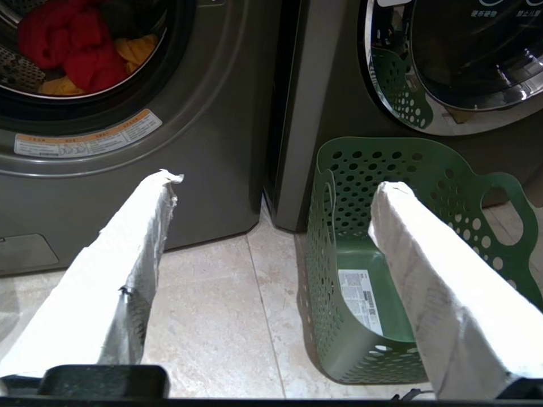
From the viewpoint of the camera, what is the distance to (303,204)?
2.723ft

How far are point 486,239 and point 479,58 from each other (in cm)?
31.0

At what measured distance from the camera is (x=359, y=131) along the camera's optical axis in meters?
0.691

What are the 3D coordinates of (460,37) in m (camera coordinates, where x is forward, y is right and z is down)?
(0.605, 0.296, -0.262)

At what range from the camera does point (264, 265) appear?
85.0 centimetres

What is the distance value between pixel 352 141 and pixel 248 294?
0.384m

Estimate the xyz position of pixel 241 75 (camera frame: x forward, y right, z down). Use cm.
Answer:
(57.0, -4.9, -20.0)

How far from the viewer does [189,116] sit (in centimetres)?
60.1

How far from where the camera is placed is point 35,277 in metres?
0.766

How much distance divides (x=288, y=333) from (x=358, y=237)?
0.937 feet

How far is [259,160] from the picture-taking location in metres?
0.733

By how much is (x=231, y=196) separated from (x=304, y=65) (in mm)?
303

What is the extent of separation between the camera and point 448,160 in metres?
0.697

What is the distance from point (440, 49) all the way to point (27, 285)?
36.26 inches

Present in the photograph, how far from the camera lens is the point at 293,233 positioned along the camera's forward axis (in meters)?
0.919

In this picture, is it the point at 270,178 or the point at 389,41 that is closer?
the point at 389,41

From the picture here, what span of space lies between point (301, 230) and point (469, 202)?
37.5 centimetres

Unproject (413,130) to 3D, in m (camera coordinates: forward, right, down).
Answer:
(0.700, 0.259, -0.135)

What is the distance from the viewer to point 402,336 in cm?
75.5
